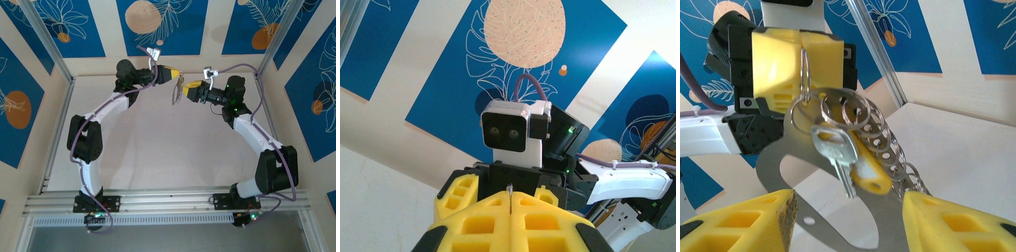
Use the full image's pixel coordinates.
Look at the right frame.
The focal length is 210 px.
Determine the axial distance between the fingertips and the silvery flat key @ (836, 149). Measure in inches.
0.5
